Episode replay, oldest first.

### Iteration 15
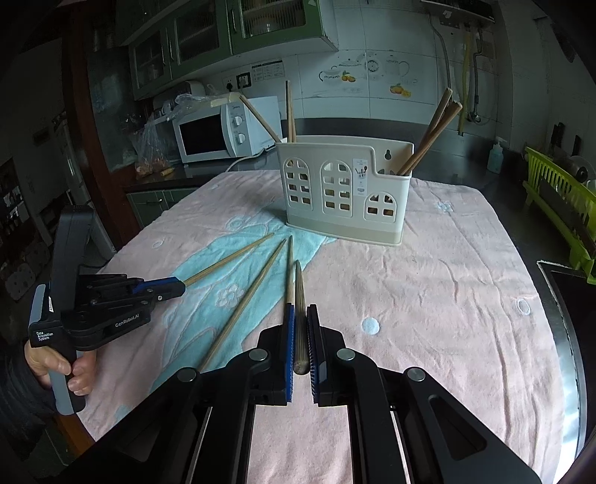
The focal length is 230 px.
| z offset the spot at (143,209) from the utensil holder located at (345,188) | 0.729 m |
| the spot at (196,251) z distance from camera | 0.360 m |

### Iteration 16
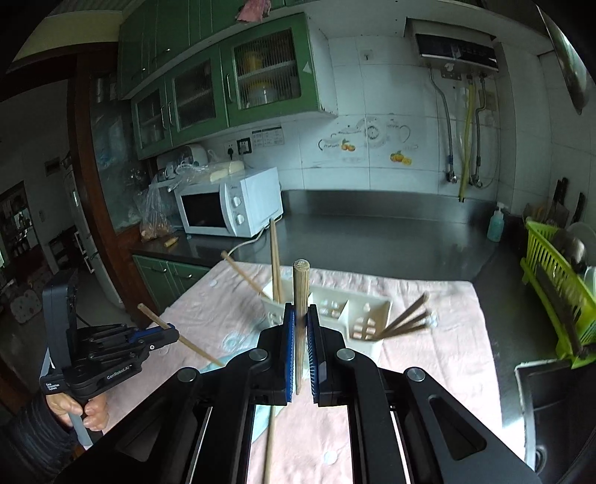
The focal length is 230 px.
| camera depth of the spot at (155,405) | 0.047 m |
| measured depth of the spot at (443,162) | 0.812 m |
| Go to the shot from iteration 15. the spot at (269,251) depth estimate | 0.338 m |
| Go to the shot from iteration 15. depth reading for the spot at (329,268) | 0.296 m |

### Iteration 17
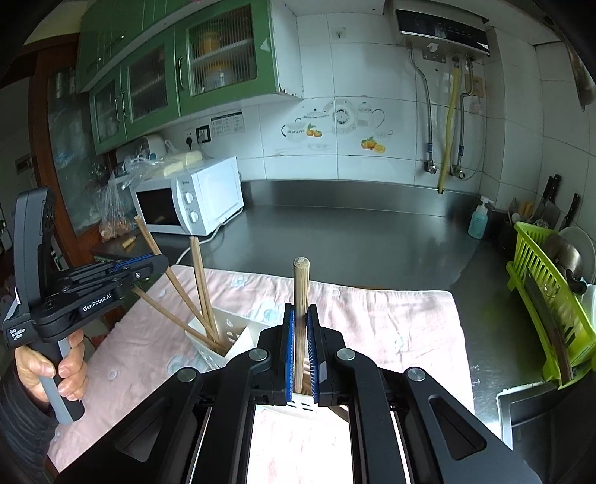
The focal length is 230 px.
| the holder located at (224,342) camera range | 0.318 m |
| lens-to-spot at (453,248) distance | 0.642 m |
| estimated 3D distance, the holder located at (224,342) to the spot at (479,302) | 0.580 m |
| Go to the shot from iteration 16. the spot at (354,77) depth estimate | 0.768 m |
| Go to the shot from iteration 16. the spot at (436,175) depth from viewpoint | 0.855 m |

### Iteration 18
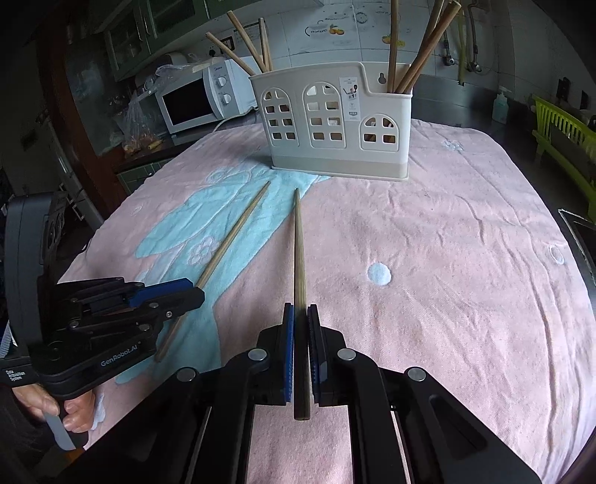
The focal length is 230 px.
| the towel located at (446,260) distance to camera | 0.163 m |
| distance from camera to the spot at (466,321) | 0.125 m |
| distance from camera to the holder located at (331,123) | 0.230 m |
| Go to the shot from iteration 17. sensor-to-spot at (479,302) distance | 0.433 m |
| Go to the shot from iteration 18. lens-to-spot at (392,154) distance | 0.231 m |
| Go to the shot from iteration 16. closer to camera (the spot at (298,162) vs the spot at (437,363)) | the spot at (437,363) |
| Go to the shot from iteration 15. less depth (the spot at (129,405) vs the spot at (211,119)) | the spot at (129,405) |
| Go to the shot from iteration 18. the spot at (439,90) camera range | 0.663 m |
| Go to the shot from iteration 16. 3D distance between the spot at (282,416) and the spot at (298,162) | 1.049 m |
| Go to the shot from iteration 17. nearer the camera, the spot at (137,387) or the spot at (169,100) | the spot at (137,387) |
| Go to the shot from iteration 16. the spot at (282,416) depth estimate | 0.292 m |
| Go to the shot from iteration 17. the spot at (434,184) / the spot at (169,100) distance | 1.095 m |
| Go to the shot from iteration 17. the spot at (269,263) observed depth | 0.657 m |
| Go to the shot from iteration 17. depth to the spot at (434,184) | 0.815 m |
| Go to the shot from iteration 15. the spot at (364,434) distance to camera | 0.042 m |
